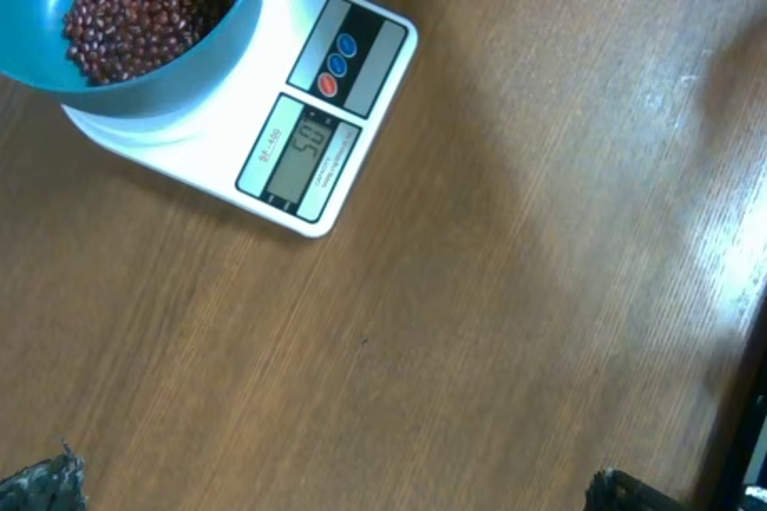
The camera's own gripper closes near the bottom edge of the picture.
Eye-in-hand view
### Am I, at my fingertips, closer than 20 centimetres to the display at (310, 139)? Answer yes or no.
No

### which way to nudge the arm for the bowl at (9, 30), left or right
left

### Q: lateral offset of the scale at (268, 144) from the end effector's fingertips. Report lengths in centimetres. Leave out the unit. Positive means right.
-4.5

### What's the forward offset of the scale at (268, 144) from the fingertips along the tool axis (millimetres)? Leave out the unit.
269

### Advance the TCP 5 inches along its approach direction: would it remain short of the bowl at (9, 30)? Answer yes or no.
Yes

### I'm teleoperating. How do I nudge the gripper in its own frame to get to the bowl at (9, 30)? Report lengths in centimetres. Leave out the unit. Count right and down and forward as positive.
(-18.4, -7.6, 26.1)

